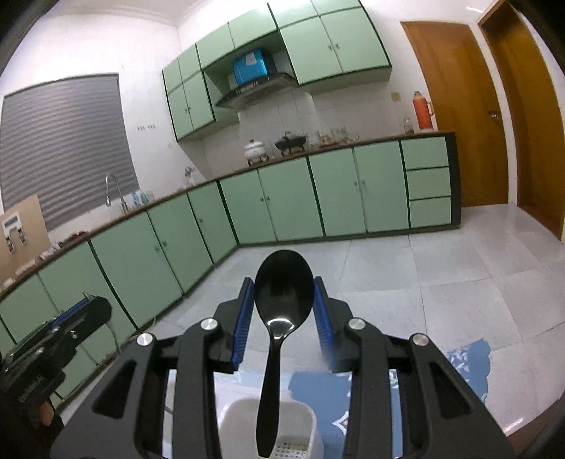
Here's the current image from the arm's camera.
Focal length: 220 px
Operator: I need the actual distance from the white holder at <237, 413> to the black plastic spoon at <279, 318>, not the on-screen one. I need it in centimetres.
Robot: 11
Operator: Quick one: the point at <199, 54> or the black plastic spoon at <279, 318>, which is farther out from the camera?
Robot: point at <199, 54>
Operator: How far is the white holder at <237, 413> from where the picture was taken? I need it in centimetres.
Robot: 12
Operator: Let me know the depth of the point at <254, 121>. I need it in centimetres.
Robot: 217
Operator: Which one is farther, camera-wise: the point at <177, 216> or the point at <276, 188>?
Robot: point at <276, 188>
